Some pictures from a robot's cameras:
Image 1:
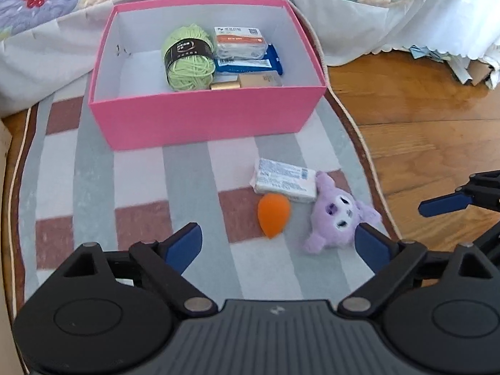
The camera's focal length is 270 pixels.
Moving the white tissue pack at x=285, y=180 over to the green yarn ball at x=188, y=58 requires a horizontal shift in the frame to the left.
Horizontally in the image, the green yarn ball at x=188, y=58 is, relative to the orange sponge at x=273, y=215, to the left.
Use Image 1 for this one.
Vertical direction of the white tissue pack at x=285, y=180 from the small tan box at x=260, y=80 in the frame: down
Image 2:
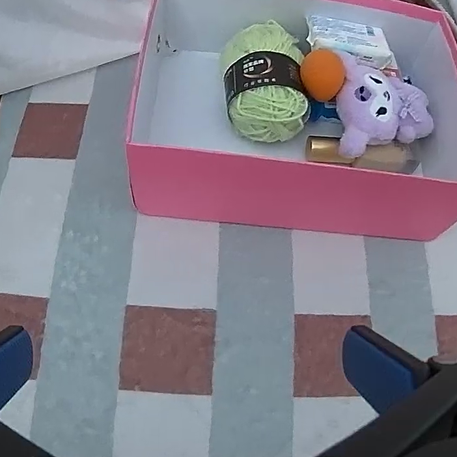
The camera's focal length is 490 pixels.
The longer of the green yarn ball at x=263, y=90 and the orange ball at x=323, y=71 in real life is the green yarn ball.
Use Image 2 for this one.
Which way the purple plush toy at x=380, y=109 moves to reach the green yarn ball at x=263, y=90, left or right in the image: left.
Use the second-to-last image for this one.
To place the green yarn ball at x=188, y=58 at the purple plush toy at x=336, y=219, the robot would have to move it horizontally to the right in the image.
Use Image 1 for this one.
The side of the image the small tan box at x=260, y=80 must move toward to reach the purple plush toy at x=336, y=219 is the right.
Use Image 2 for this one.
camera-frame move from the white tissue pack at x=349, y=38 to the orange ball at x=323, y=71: 3.8cm left, 4.5cm down and 2.8cm back
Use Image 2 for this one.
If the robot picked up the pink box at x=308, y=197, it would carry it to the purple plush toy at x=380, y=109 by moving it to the right in the frame.
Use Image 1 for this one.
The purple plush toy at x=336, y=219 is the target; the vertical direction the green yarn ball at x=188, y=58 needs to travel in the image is down.
